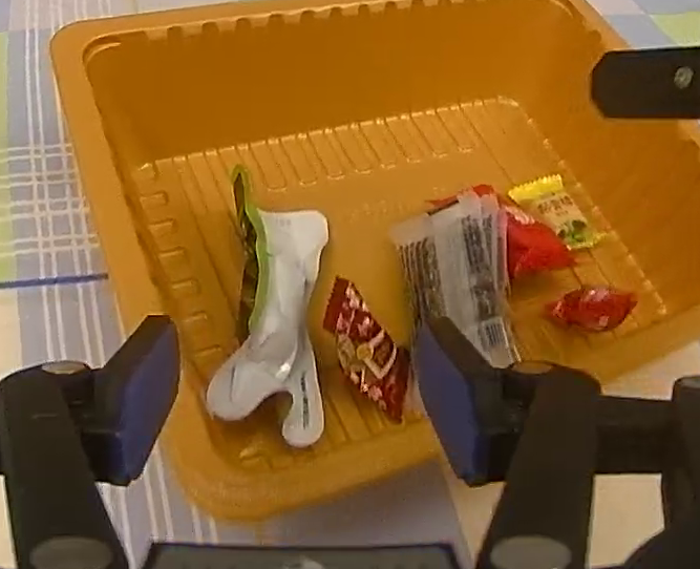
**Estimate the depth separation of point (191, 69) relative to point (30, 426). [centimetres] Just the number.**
23.6

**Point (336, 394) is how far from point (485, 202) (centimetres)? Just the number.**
10.1

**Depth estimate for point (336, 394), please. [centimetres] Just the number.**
29.1

